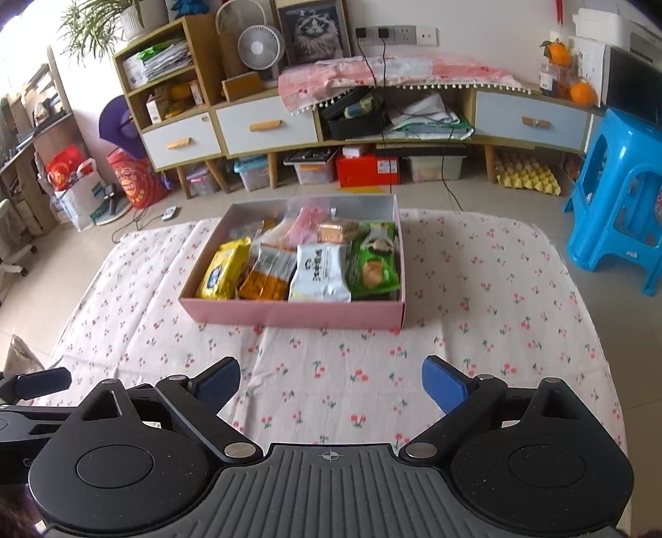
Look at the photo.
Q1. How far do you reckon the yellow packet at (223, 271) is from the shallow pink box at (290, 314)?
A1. ~95 mm

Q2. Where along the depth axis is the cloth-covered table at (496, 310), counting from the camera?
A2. ~315 mm

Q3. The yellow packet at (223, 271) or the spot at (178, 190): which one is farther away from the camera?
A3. the spot at (178, 190)

